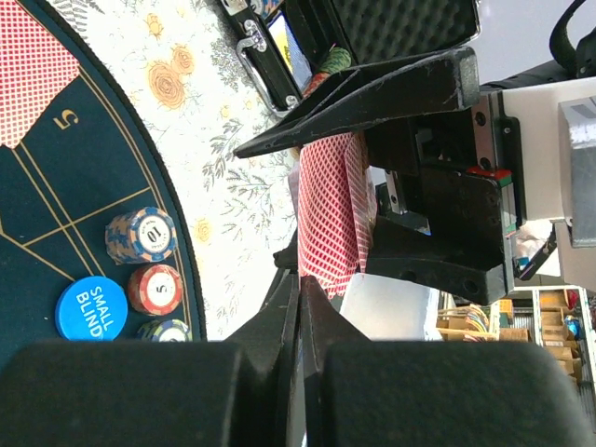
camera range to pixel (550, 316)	3850 millimetres
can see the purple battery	no
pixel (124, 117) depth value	329 millimetres
